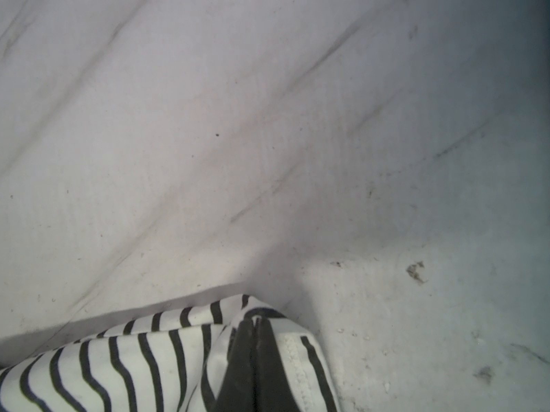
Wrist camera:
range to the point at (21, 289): 5.4 inches
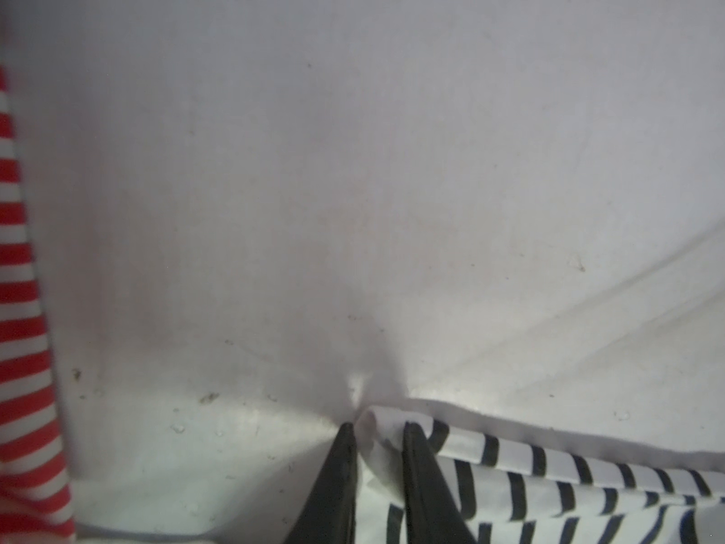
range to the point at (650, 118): 3.1 inches
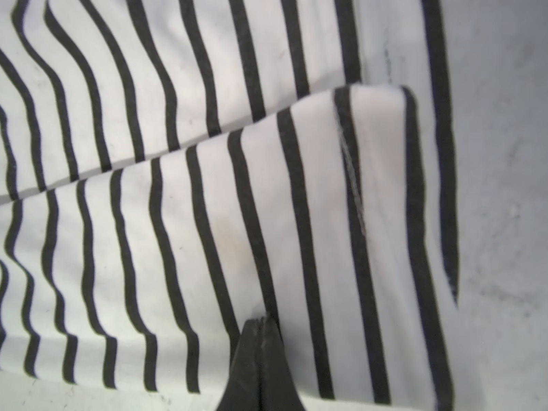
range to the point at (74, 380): 4.7 inches
